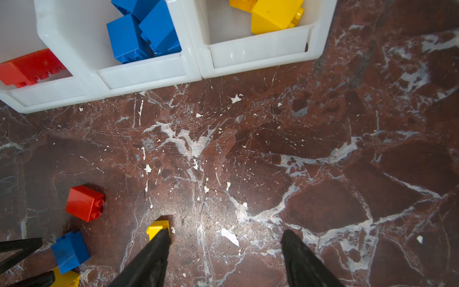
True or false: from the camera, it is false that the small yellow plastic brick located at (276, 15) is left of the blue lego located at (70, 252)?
true

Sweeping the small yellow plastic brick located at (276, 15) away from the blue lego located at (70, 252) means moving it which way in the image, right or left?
right

